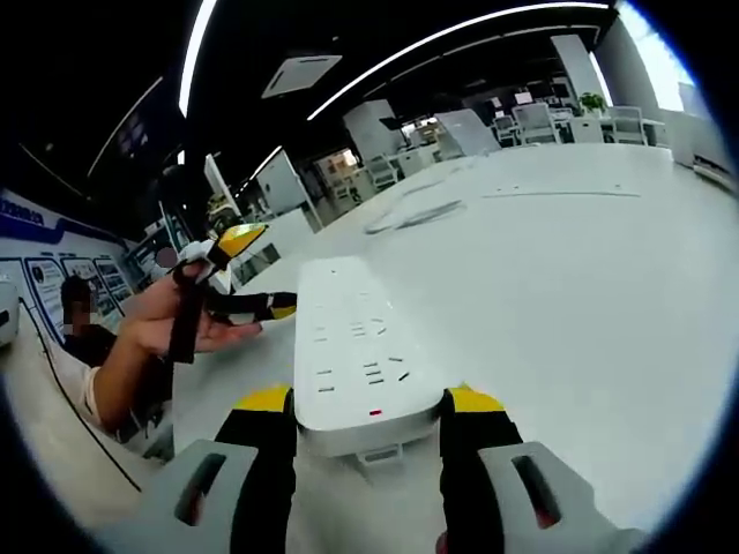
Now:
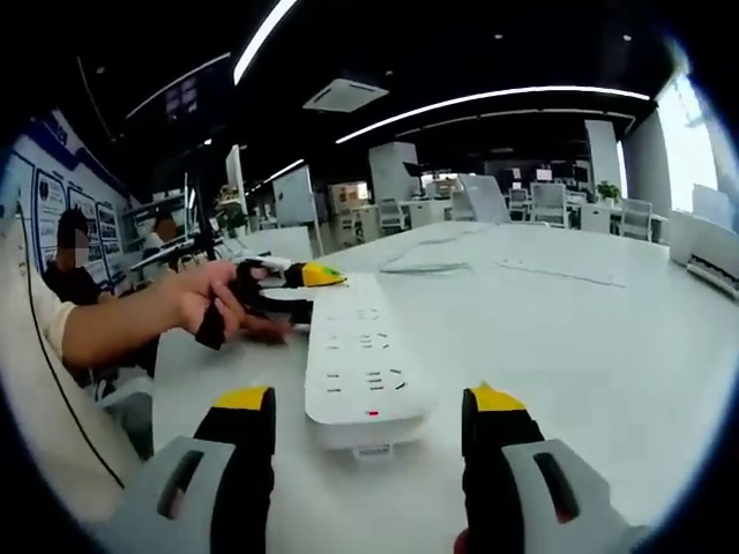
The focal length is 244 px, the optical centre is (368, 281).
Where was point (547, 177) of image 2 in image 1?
[528, 99]
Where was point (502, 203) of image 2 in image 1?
[489, 134]
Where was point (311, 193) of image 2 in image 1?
[295, 175]
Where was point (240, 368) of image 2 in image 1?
[242, 377]
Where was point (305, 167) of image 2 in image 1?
[282, 153]
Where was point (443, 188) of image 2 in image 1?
[428, 133]
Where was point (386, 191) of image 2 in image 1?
[371, 150]
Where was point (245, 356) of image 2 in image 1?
[246, 362]
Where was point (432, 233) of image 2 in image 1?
[419, 180]
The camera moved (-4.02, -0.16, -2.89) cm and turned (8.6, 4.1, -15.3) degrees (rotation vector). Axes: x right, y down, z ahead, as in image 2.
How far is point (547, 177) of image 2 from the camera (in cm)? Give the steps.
In image 1: (528, 99)
Lens distortion: too large to triangulate
Depth by eye ≈ 392.4 cm
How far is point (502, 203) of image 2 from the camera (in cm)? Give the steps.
In image 1: (489, 134)
Lens distortion: too large to triangulate
Depth by eye ≈ 140.0 cm
